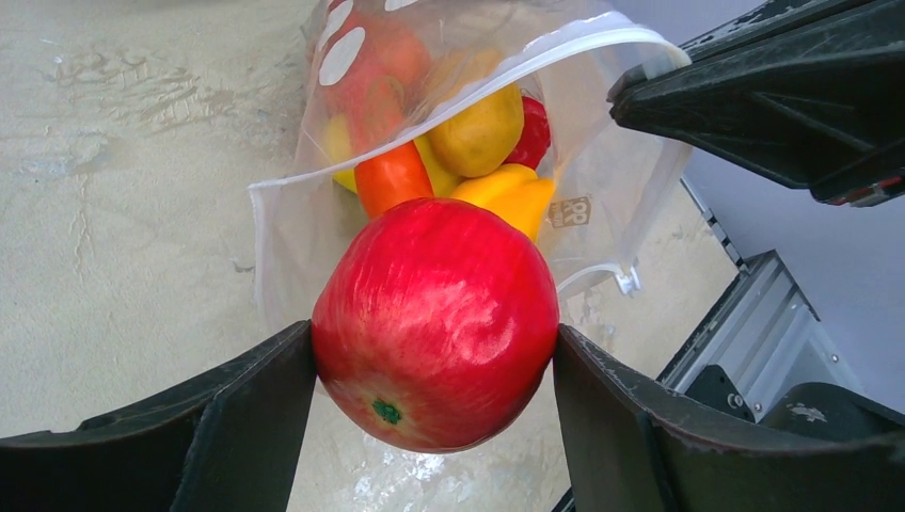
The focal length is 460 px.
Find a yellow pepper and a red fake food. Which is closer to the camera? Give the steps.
Yellow pepper: at (510, 192), depth ≈ 28.5 cm
Red fake food: at (434, 319), depth ≈ 11.4 cm
Comparison: 11.4 < 28.5
Closer to the camera: red fake food
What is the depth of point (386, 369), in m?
0.117
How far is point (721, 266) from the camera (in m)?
0.501
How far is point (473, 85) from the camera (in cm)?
13.1
